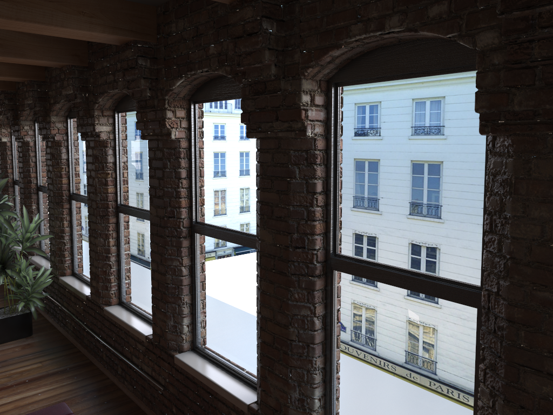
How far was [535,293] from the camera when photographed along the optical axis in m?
1.70

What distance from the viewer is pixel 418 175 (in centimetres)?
226

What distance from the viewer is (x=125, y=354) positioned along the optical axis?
4.55 m

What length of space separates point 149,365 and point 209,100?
7.72 feet

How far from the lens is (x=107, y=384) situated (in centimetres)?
470

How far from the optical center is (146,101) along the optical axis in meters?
3.74

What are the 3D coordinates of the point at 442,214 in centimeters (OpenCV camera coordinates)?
(75, 13, 217)

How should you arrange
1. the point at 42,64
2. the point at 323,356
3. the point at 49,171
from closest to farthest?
the point at 323,356
the point at 42,64
the point at 49,171

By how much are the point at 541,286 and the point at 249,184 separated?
6.42 feet

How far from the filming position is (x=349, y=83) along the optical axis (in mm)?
2528

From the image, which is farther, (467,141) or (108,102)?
(108,102)

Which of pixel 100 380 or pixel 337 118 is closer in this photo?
pixel 337 118

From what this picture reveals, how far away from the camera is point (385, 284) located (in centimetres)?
241

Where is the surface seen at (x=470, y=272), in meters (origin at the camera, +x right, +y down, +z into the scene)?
(0.85, 0.38, 2.09)

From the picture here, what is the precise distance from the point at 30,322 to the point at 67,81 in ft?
10.2

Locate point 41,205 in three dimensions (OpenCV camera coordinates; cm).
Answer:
(-348, 29, 707)

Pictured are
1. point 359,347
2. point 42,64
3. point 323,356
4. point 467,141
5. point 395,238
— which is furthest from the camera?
point 42,64

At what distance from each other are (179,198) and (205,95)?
2.70 ft

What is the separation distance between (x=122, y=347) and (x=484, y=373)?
362 cm

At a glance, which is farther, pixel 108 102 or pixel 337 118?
pixel 108 102

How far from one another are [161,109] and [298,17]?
5.17 feet

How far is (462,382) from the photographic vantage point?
2.12m

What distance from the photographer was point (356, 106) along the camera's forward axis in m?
2.52
